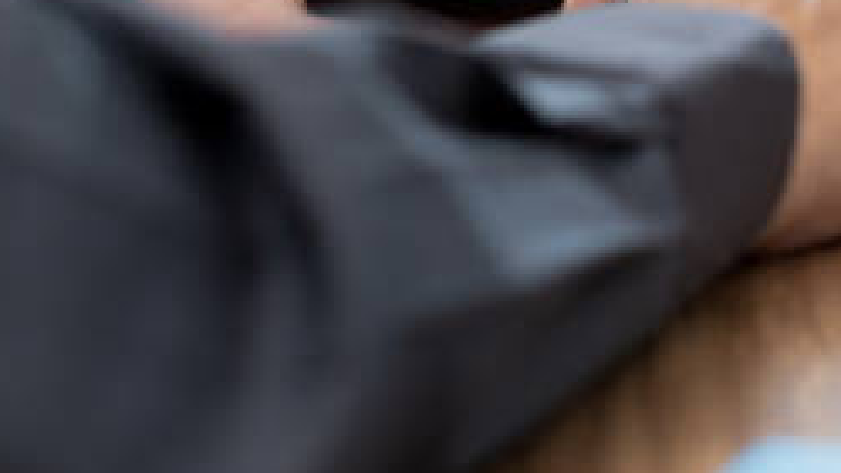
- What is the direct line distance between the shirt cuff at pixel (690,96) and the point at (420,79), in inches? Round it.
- 3 inches
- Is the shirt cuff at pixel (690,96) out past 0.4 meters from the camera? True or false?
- True
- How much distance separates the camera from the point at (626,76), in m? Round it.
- 0.76 meters
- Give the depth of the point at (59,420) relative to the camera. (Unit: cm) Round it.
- 65 centimeters
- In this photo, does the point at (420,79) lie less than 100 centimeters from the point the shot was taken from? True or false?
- True
